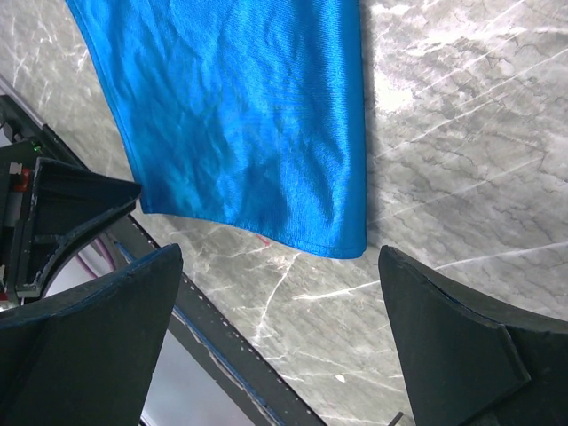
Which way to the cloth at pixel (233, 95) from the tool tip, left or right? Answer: My answer: left.
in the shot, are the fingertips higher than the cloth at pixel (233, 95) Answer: No.
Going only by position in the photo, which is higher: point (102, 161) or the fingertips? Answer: Point (102, 161) is higher in the photo.
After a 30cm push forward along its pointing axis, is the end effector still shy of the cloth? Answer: No.
